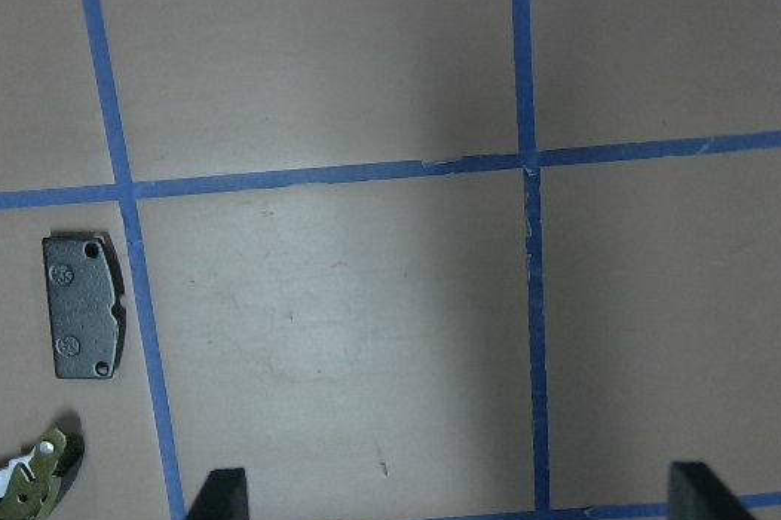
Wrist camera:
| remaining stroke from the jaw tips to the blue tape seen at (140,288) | 26.2 cm |
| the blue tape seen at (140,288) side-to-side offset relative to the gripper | 17.4 cm to the left |
